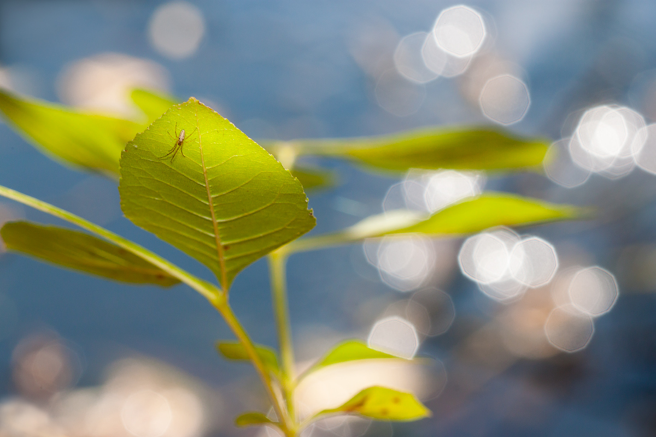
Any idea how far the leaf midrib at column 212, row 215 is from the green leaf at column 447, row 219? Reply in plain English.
Somewhere around 7.7 cm.

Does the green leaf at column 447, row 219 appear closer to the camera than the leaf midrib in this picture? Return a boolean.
False

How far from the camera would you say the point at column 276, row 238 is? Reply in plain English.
Depth: 12.5 cm.

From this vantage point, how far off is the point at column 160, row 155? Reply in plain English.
11.0 cm from the camera.

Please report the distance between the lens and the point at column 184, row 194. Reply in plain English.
Maybe 11.6 cm.

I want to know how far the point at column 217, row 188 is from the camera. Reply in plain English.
The camera is 11.5 cm from the point at column 217, row 188.

